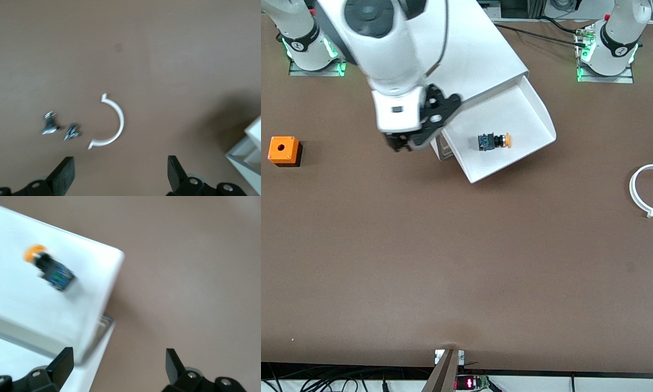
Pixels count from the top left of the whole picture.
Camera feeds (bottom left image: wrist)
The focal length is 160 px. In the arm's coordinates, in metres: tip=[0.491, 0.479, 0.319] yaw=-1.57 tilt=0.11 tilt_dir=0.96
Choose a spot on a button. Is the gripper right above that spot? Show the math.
Button: pixel (48, 270)
Where the gripper would land: (136, 308)
Error right in the image ≈ -0.126 m
Error up in the image ≈ 0.094 m
Image right, in the arm's axes = (cos(yaw), sin(yaw)) = (cos(-1.57), sin(-1.57)) = (0.001, -1.000)
Image up, in the arm's axes = (-sin(yaw), cos(yaw)) = (1.000, 0.001)
Move = error right * image right + error up * image up = -0.126 * (0.001, -1.000) + 0.094 * (1.000, 0.001) = (0.094, 0.126) m
Target = tip + move = (0.491, 0.479) + (0.094, 0.126) = (0.585, 0.605) m
Distance to move = sqrt(0.094^2 + 0.126^2) = 0.157 m
Lined up (within 0.02 m)? 0.157 >= 0.02, so no
